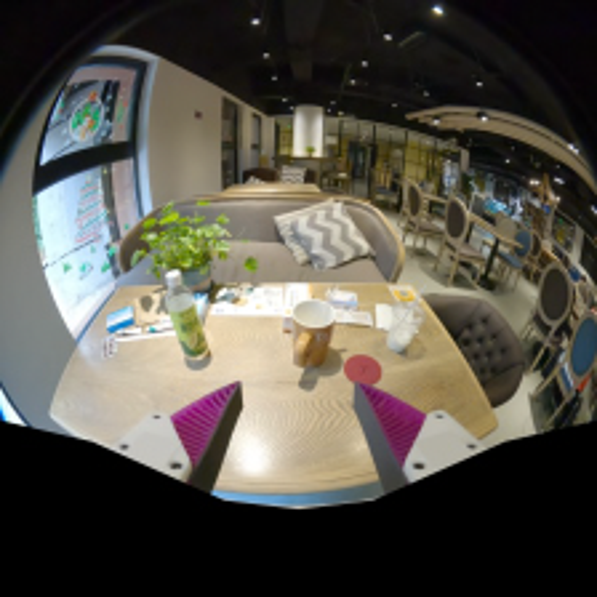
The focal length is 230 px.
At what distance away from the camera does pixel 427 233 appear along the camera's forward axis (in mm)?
2640

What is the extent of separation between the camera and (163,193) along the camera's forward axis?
5.766ft

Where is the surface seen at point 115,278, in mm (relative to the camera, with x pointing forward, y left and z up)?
(1377, 1431, 145)

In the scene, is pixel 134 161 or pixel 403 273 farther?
pixel 403 273

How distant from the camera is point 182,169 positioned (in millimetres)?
2006

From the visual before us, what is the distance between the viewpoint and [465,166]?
446.0 centimetres

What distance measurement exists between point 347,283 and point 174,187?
2.131 m

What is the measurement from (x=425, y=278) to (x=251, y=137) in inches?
184.54

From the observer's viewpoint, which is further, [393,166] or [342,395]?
[393,166]

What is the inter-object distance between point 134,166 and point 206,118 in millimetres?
1554

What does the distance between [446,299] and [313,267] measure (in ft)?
2.508

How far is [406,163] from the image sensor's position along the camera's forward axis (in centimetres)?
514.6

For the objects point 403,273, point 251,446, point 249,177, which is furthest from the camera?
point 249,177

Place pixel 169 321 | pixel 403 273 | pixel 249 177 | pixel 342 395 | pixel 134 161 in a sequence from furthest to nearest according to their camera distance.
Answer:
1. pixel 249 177
2. pixel 403 273
3. pixel 134 161
4. pixel 169 321
5. pixel 342 395

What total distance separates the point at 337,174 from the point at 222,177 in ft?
8.649

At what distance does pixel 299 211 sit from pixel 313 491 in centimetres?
152.2

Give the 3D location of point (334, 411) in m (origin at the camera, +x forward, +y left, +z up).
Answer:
(0.414, -0.067, -0.224)

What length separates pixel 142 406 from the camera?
0.371 meters

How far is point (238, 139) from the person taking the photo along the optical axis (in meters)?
3.763

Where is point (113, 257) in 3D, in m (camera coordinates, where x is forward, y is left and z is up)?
(1.310, 1.414, 0.303)

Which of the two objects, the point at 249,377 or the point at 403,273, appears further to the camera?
the point at 403,273

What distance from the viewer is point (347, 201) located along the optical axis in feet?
5.096

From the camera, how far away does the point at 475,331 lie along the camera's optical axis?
0.820m
